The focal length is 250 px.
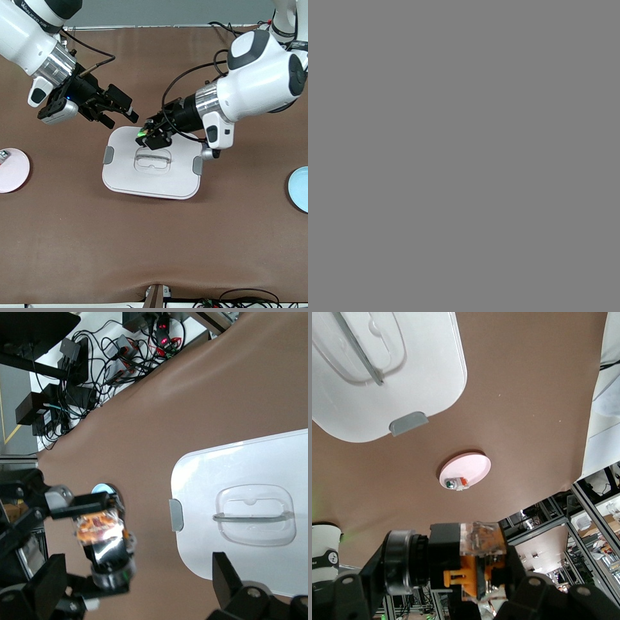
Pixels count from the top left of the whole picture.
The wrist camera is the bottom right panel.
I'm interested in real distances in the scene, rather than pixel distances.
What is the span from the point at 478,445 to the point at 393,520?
1.511 ft

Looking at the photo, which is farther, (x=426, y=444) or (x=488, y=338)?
(x=426, y=444)

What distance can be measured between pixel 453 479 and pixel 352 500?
0.33 metres

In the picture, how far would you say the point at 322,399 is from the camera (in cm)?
33.0

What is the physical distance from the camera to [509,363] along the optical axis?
0.58 metres

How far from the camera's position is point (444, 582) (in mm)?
124

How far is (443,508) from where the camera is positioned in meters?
1.03

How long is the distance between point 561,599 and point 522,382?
1.996 feet

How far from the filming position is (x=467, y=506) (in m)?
1.09

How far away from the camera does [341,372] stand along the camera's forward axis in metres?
0.31

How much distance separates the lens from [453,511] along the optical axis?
108.0cm

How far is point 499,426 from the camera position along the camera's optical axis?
2.446 ft

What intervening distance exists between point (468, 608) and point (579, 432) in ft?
3.06

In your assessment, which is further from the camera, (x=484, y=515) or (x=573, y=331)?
(x=484, y=515)

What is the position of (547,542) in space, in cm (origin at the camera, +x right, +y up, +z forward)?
(71.8, -67.8, 219.1)

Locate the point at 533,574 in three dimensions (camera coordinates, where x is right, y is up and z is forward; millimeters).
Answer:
(33, -53, 120)

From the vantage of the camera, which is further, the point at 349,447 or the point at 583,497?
the point at 583,497
